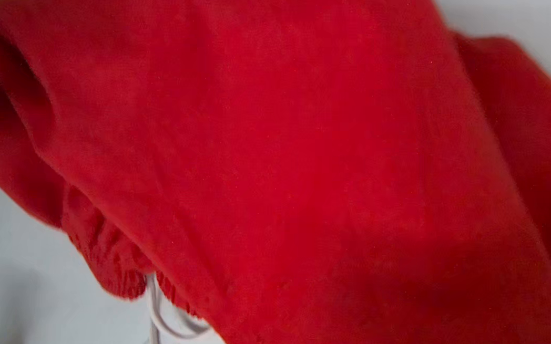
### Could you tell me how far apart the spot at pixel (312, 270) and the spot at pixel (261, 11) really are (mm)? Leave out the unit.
124

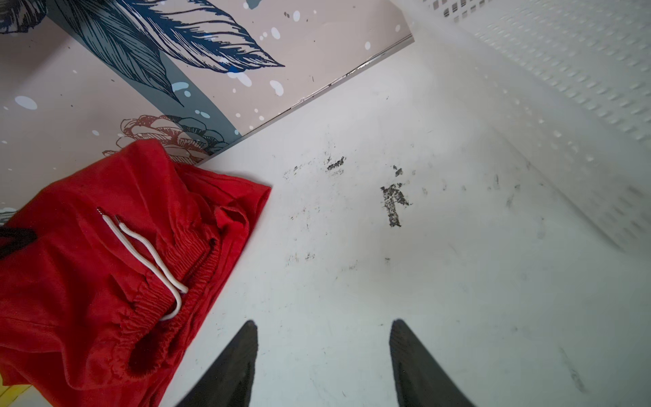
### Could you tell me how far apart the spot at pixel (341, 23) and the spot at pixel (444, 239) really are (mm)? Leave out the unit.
327

